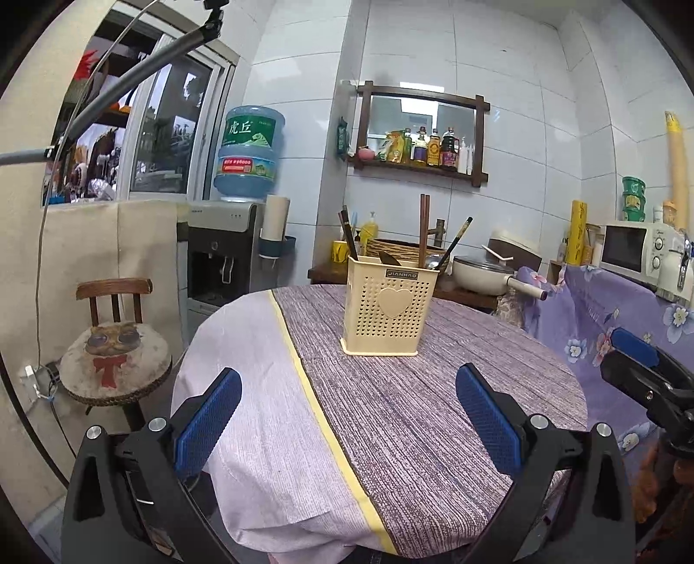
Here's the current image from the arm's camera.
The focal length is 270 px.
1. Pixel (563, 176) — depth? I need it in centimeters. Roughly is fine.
109
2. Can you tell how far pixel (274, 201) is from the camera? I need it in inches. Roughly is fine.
35
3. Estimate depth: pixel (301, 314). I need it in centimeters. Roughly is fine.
56
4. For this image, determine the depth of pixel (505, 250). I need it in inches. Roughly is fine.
42
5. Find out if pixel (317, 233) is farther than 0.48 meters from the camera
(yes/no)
yes
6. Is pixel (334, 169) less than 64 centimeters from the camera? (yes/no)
no
